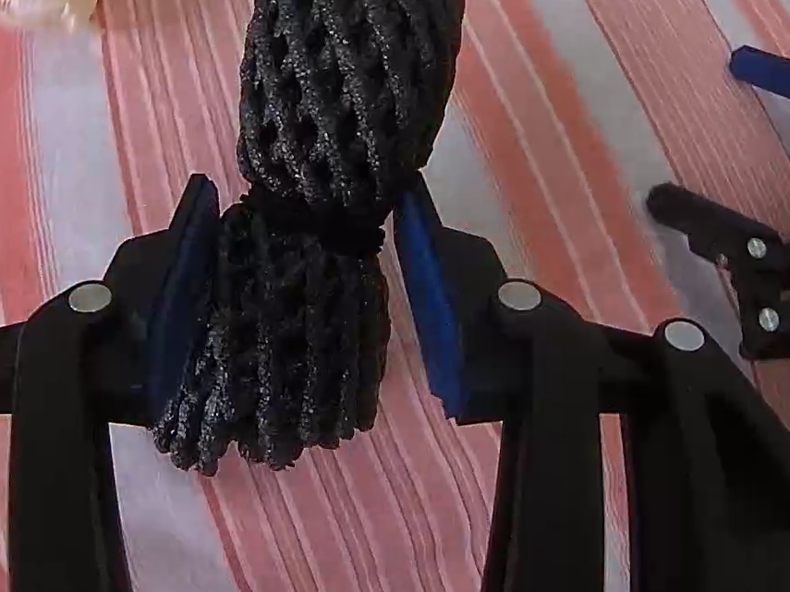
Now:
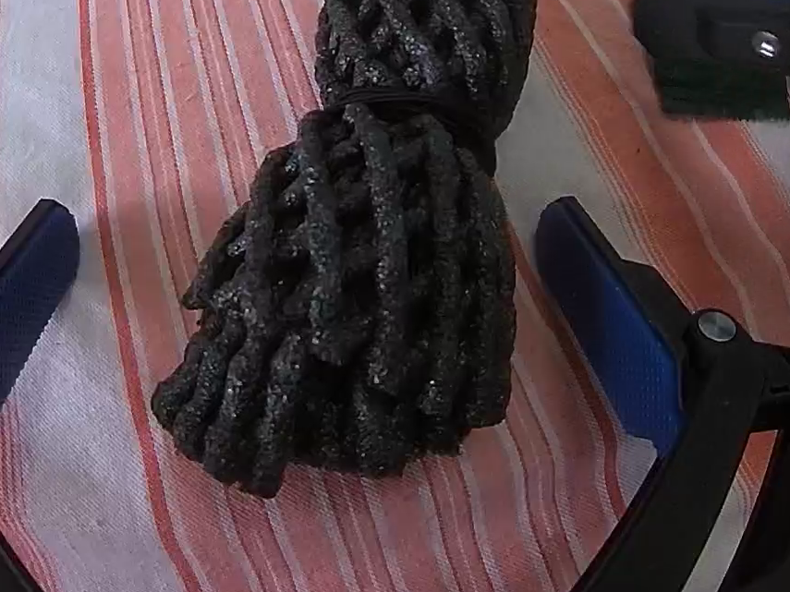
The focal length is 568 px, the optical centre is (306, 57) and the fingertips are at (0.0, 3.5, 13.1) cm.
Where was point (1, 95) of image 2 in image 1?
[58, 250]
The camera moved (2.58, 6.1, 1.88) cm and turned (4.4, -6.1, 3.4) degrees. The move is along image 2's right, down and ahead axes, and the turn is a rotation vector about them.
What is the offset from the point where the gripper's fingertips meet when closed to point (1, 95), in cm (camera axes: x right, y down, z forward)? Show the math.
Same point in image 1: (58, 250)
Lens distortion: too large to triangulate
Depth by eye: about 13.1 cm
Right of the camera: about -7.9 cm
Down from the camera: about 1.0 cm
Offset = (right, down, depth) - fingertips = (-7.9, 1.0, 13.1) - (0.0, 3.5, 13.1) = (-7.9, -2.5, 0.0) cm
Between the fingers? no
